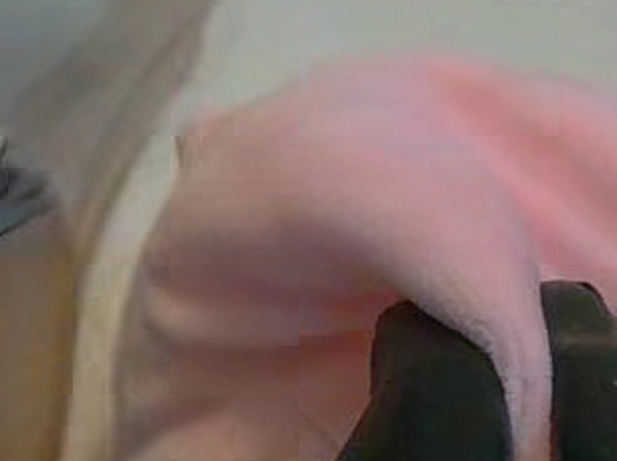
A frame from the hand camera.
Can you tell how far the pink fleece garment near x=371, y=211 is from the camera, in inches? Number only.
3.6
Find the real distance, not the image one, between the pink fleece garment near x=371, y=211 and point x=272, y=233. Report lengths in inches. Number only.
1.0
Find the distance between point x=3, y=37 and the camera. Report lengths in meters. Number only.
0.382
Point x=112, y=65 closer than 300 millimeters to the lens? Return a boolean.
False
